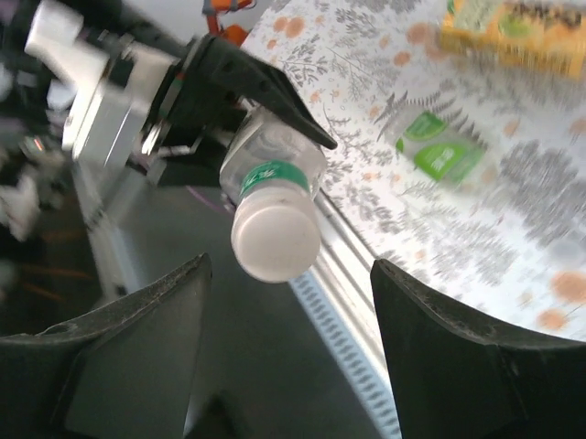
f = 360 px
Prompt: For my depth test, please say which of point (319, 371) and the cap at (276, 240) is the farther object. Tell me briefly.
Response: Depth comparison of point (319, 371) and the cap at (276, 240): the farther is point (319, 371).

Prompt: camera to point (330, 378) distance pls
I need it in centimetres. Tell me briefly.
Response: Along the camera's viewing axis, point (330, 378) is 49.0 cm out.

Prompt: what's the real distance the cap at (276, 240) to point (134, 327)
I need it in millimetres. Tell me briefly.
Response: A straight line from the cap at (276, 240) to point (134, 327) would be 86 mm long.

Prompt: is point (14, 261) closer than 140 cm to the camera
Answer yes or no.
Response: No

